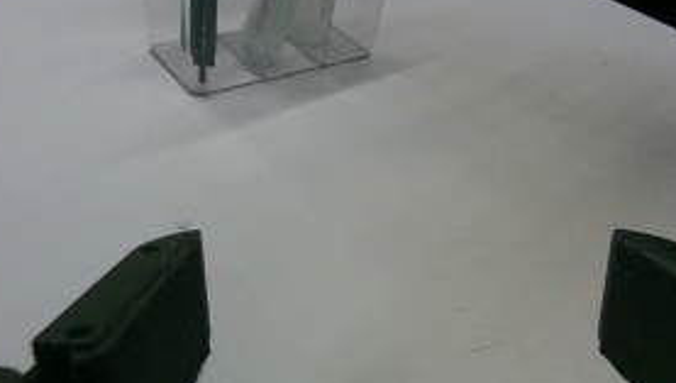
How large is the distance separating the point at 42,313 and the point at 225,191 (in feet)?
0.280

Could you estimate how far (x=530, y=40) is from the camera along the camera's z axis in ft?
1.390

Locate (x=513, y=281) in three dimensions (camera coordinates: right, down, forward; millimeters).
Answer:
(75, 38, 220)

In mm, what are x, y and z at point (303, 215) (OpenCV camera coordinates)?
(-14, 11, 230)

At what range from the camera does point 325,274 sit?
20.7 centimetres

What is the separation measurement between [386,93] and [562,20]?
0.246 m

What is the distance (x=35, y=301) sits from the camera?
0.585 ft

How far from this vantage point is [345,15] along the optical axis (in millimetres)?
315

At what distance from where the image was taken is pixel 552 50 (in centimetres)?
41.7

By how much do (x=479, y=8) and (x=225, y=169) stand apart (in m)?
0.310

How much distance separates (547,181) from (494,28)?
197mm

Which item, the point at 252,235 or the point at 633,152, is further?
the point at 633,152

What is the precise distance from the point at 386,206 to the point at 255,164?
2.54 inches

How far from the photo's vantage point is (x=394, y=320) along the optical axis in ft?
0.640

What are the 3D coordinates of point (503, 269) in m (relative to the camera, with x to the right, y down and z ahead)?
(0.072, 0.034, 0.224)

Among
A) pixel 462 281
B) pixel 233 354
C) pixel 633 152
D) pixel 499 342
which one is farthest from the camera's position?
pixel 633 152

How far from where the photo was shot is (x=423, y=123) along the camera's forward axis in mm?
303

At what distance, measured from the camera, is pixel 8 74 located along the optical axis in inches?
10.75

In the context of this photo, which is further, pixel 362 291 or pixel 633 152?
pixel 633 152

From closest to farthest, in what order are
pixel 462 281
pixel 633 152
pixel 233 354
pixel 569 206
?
pixel 233 354
pixel 462 281
pixel 569 206
pixel 633 152

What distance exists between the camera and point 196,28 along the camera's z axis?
264mm

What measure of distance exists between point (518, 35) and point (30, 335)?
0.394 m

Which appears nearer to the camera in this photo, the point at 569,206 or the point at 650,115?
the point at 569,206
